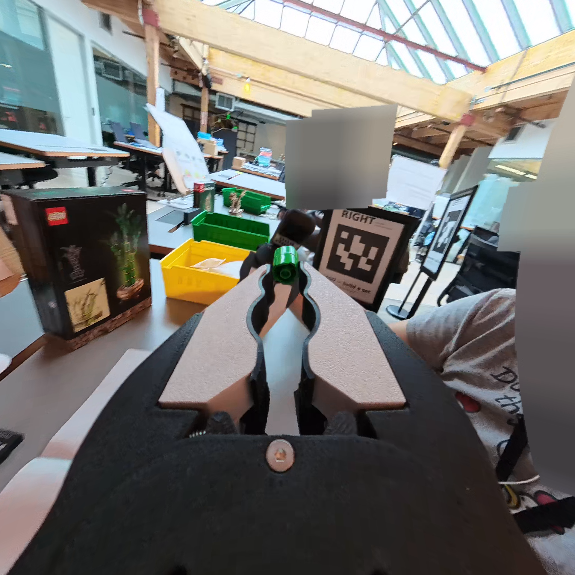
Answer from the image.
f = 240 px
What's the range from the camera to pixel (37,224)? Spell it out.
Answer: Three hundred twenty-eight millimetres
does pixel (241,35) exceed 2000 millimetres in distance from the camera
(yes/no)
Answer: Yes
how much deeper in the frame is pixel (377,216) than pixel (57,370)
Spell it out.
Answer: Two hundred sixty-two millimetres
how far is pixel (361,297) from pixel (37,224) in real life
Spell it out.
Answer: Seven hundred thirty-nine millimetres
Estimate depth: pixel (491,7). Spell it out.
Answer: Four thousand three hundred eighty-two millimetres
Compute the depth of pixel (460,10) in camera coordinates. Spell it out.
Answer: Four thousand six hundred eighty-nine millimetres
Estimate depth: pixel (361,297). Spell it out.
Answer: Seven hundred seventy-four millimetres
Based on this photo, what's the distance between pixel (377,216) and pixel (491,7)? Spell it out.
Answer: Seven thousand fifty-eight millimetres
